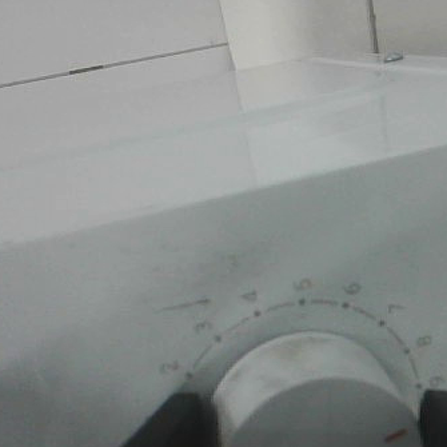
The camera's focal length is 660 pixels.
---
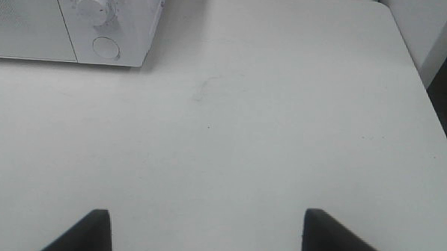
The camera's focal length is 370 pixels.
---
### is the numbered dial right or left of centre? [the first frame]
Right.

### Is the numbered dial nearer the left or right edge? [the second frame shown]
Left.

